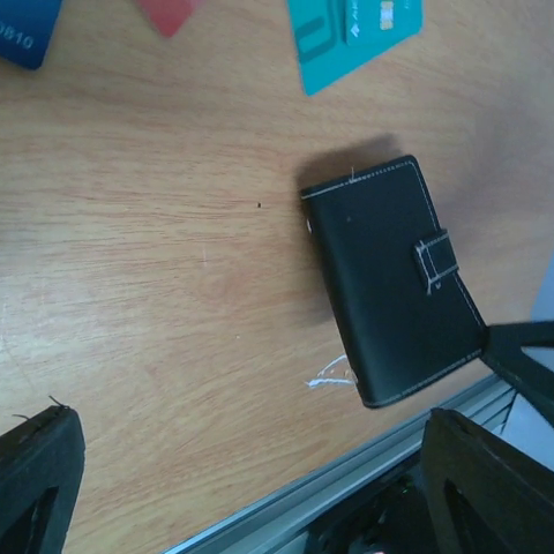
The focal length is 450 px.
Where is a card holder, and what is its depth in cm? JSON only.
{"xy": [410, 323], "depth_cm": 20.9}
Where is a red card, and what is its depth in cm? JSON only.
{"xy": [174, 16], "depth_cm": 13.8}
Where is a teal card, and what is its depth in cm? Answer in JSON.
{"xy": [328, 58], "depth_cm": 18.5}
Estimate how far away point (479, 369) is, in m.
0.467
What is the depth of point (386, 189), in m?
0.210
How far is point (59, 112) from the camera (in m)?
0.127
